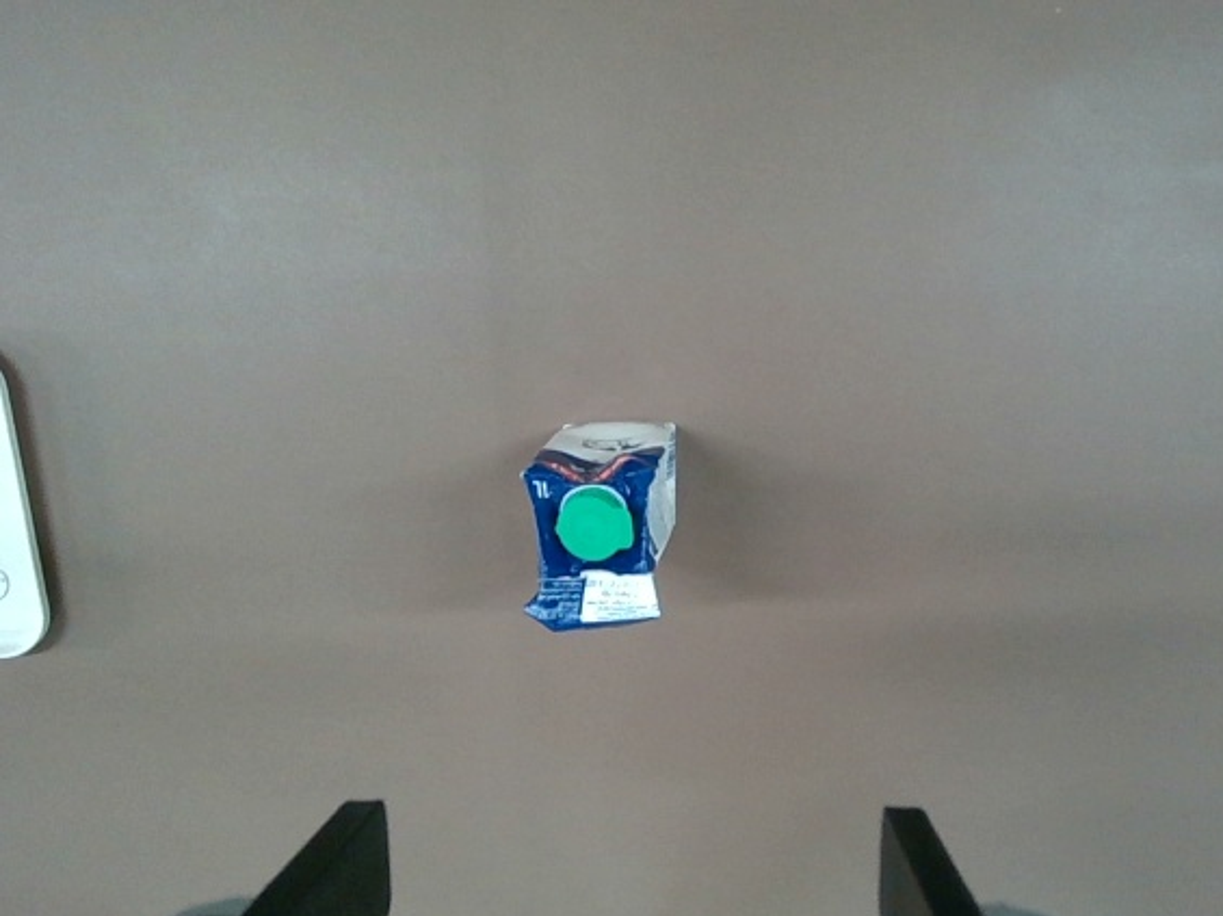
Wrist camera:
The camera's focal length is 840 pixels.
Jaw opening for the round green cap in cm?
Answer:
3.5 centimetres.
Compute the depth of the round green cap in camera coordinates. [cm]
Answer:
37.0 centimetres.
